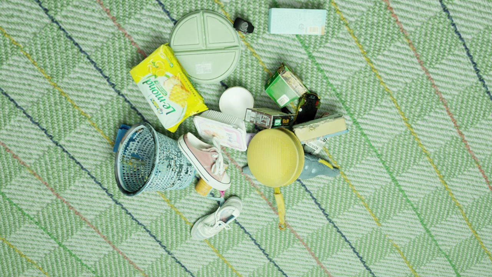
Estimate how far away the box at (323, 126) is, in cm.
114.8
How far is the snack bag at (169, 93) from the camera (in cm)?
109.4
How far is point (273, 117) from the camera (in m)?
1.09
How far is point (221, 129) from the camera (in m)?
1.12
